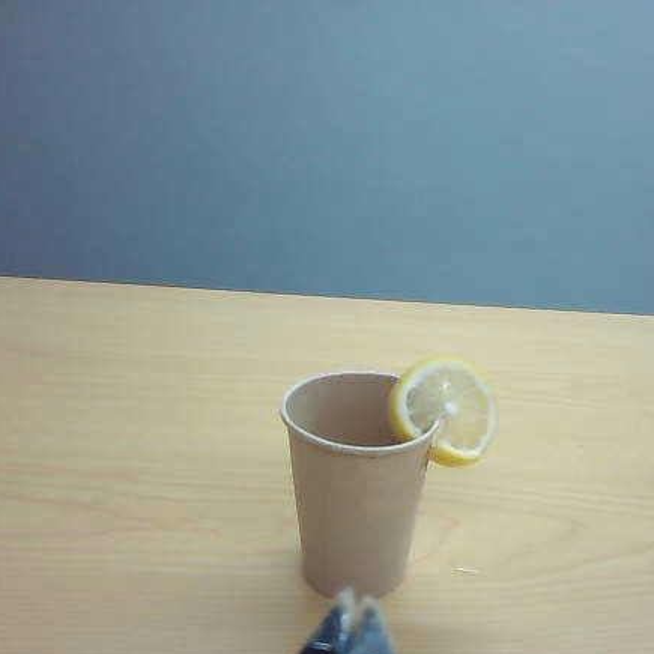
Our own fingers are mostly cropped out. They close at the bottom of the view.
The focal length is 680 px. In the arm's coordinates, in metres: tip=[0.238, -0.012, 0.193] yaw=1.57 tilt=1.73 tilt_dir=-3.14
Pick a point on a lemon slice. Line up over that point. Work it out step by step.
Lemon slice: pixel (442, 412)
Spot straight below the gripper: below the picture
Gap right in the picture ≈ 0.022 m
Gap up in the picture ≈ 0.211 m
Picture right, in the arm's axes = (cos(yaw), sin(yaw)) = (cos(1.57), sin(1.57)) = (0.001, 1.000)
Picture up, in the arm's axes = (-sin(yaw), cos(yaw)) = (-1.000, 0.001)
Move = gap right · picture right + gap up · picture up = 0.022 · (0.001, 1.000) + 0.211 · (-1.000, 0.001) = (-0.211, 0.022) m
New position = tip + move = (0.238, -0.012) + (-0.211, 0.022) = (0.027, 0.010) m
Distance to move = √((-0.211)² + 0.022²) = 0.212 m
Already lined up (within 0.02 m)? 0.212 ≥ 0.02, so no
